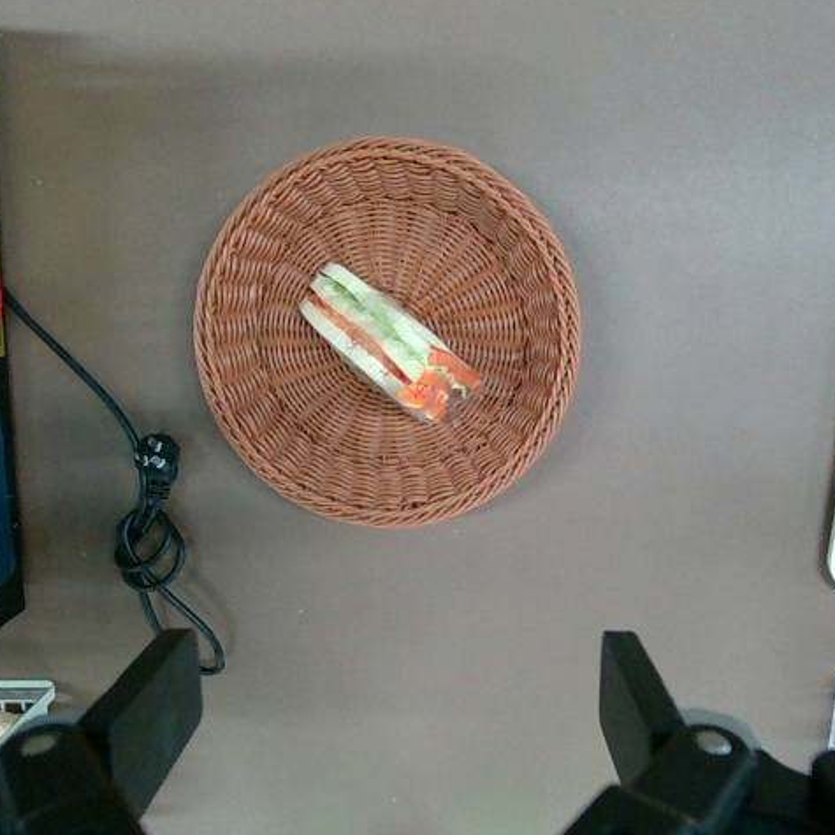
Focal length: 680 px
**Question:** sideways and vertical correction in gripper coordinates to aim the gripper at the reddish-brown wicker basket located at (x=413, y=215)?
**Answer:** Left by 1.9 cm, up by 15.1 cm

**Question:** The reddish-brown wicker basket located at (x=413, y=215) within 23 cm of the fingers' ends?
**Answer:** No

